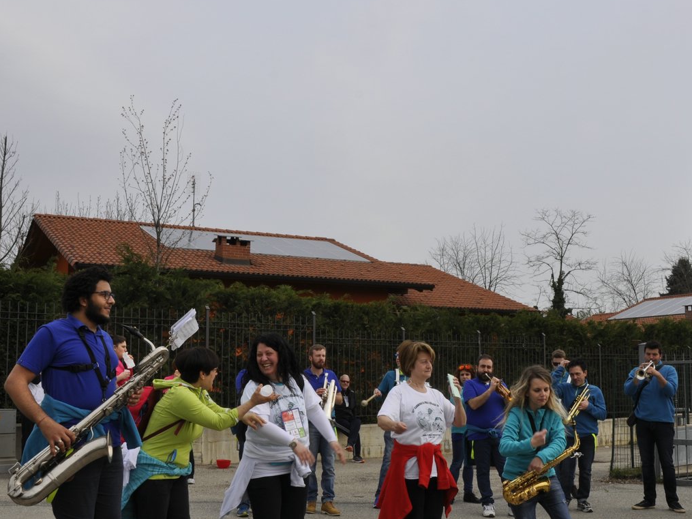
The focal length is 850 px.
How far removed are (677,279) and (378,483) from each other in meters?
64.4

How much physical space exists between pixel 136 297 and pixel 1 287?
241cm

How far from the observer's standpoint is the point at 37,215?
29768 mm

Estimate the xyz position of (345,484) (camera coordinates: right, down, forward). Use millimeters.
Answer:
(-7, 3602, 13563)

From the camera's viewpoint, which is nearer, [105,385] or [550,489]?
[105,385]

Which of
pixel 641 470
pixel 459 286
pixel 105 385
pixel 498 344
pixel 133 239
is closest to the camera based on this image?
pixel 105 385

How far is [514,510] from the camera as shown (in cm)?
667

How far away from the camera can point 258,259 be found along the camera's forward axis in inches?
1237

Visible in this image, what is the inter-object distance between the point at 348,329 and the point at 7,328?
22.6 ft

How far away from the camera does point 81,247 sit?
27.8 meters

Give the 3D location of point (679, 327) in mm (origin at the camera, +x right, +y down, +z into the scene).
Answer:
(9674, 1981, 24236)

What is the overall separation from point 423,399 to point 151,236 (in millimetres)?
20260

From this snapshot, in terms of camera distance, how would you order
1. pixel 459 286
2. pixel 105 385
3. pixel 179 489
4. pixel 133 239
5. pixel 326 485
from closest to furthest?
pixel 105 385, pixel 179 489, pixel 326 485, pixel 133 239, pixel 459 286

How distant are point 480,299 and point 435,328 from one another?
16.7 meters

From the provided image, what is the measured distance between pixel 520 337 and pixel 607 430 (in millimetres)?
3426

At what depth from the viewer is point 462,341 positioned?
19393 millimetres

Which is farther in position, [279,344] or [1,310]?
[1,310]

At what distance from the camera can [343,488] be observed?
13.1 meters

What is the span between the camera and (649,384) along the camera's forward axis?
11337mm

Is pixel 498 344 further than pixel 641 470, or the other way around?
pixel 498 344

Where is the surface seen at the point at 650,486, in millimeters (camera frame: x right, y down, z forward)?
(4088, 3047, 11203)

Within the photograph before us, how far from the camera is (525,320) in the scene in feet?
69.2

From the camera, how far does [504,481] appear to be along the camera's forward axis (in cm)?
692
